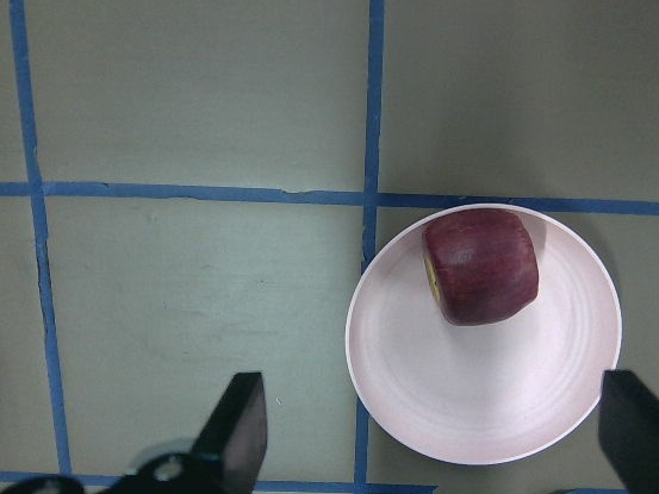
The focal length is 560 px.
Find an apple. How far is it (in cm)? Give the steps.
Position in the image: (480, 263)
Edges: (467, 209), (495, 322)
Apparent span = sqrt((495 - 467)^2 + (322 - 209)^2) = 116 px
True span: about 7.4 cm
Distance = focal length * true span / apparent span = 560 * 7.4 / 116 = 35.7 cm
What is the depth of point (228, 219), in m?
0.404
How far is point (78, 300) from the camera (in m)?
0.417
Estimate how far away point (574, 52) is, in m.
0.378
